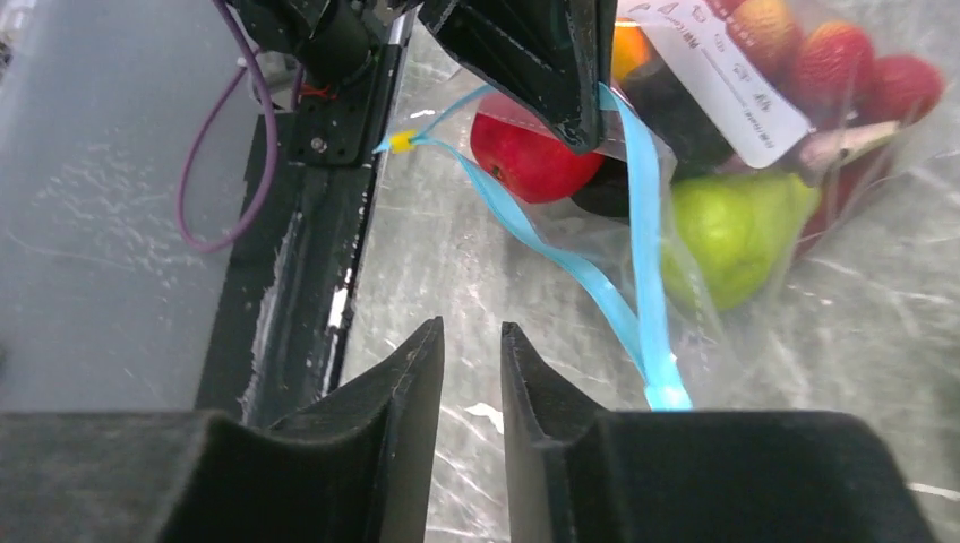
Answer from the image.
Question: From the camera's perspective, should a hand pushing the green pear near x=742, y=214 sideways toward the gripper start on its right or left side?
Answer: right

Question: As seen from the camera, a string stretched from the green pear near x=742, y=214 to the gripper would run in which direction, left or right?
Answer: left

